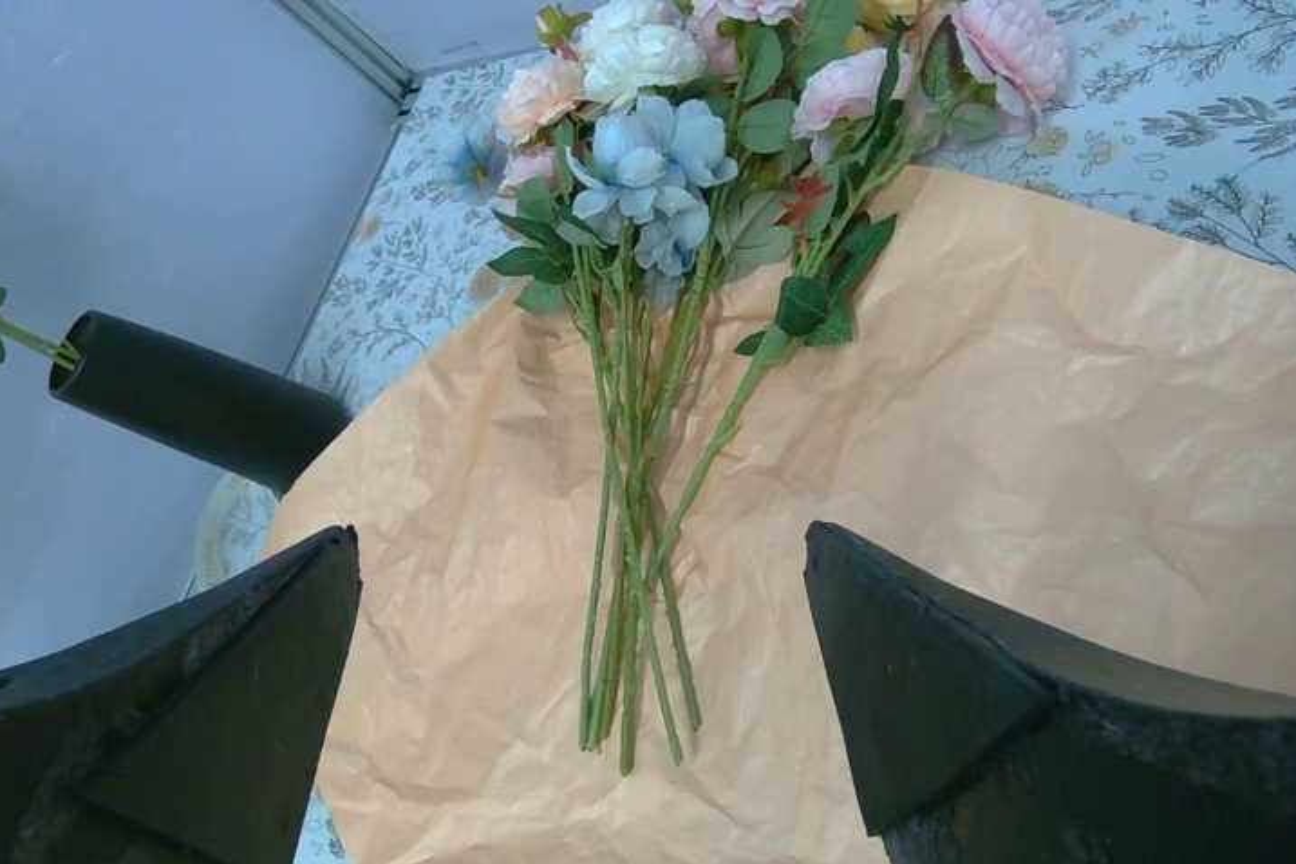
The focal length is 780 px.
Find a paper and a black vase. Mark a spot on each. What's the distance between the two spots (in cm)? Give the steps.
Paper: at (1065, 432), depth ≈ 31.8 cm
Black vase: at (208, 405), depth ≈ 60.6 cm
Offset across the image ≈ 49.0 cm
Depth offset = 60.6 - 31.8 = 28.8 cm
Straight-line distance = sqrt(offset across the image^2 + depth offset^2) = sqrt(49.0^2 + 28.8^2) = 56.8 cm
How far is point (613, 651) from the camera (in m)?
0.443
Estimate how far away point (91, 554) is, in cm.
78.9
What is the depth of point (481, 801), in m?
0.463
